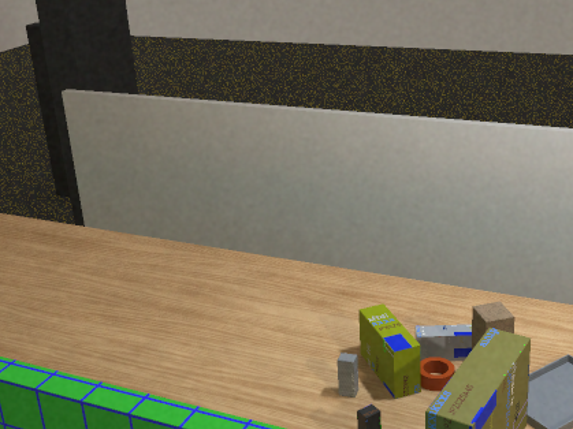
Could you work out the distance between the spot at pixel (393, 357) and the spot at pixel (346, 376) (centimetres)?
6.5 cm

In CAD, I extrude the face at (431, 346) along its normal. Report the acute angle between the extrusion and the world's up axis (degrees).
90°

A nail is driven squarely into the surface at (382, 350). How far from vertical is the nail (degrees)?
89°

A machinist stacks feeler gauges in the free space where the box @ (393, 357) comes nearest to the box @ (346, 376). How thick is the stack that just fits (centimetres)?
3.3 cm

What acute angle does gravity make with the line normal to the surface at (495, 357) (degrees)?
0°

